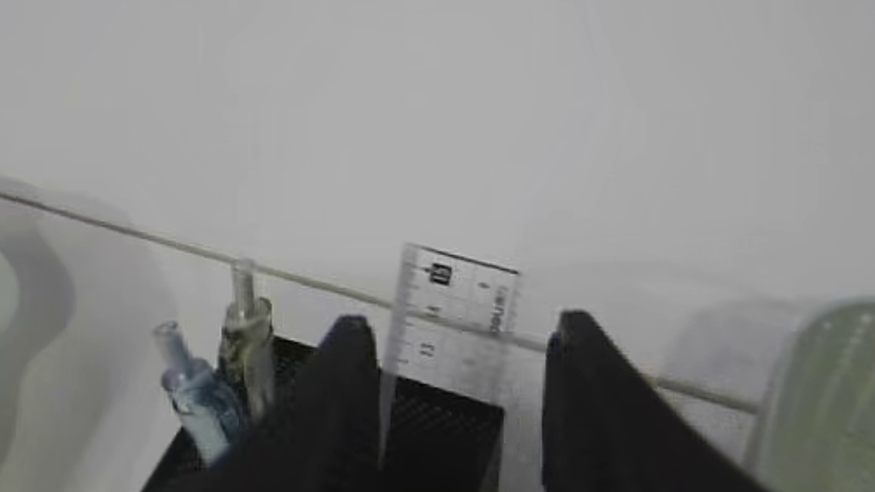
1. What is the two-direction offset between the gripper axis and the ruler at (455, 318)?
Right by 0.001m / down by 0.043m.
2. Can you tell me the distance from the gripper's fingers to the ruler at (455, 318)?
Approximately 0.080m.
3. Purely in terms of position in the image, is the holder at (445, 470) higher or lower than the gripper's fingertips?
Lower.
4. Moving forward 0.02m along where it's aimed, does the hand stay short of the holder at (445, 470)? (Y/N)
Y.
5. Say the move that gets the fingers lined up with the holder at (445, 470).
Left by 0.002m / down by 0.074m.
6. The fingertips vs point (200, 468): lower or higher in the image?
Higher.
